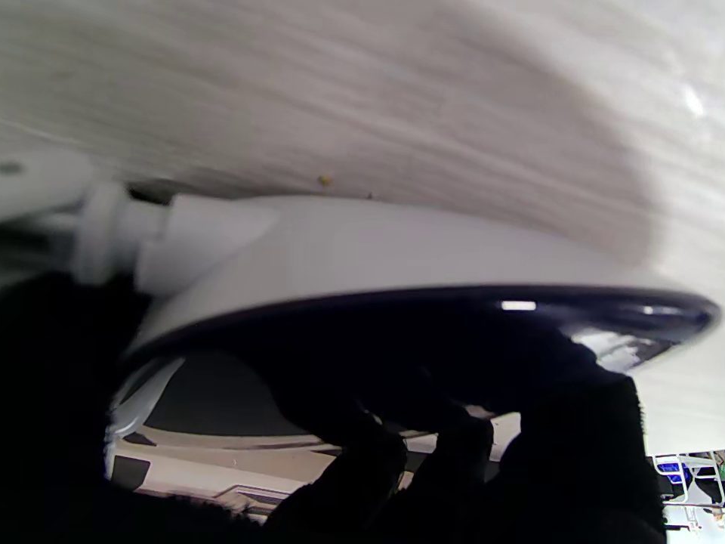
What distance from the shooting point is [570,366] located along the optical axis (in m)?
0.09

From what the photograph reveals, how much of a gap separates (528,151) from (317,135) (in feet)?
0.12

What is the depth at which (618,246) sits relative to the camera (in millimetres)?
89

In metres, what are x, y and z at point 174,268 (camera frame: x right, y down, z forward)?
(-0.029, -0.001, 0.066)

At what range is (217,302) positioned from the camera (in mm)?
64

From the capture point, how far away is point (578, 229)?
0.09m

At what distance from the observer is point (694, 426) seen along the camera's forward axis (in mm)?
238

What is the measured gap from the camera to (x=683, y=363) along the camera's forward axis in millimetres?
149

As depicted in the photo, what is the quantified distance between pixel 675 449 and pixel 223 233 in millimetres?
389

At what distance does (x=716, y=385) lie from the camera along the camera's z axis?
0.555 ft

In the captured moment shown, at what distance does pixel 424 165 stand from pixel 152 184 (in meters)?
0.06

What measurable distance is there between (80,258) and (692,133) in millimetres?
97

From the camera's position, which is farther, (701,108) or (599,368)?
(599,368)

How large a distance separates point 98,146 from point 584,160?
3.42 inches

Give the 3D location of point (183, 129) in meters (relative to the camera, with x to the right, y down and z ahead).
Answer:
(-0.030, -0.024, 0.071)

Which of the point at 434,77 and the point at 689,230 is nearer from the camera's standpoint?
the point at 434,77

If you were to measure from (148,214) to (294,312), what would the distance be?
2.8 cm

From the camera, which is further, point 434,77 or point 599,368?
point 599,368

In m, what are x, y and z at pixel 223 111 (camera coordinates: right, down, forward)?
(-0.022, -0.026, 0.067)

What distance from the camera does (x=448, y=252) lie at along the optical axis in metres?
0.07

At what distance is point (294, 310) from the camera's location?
0.06m
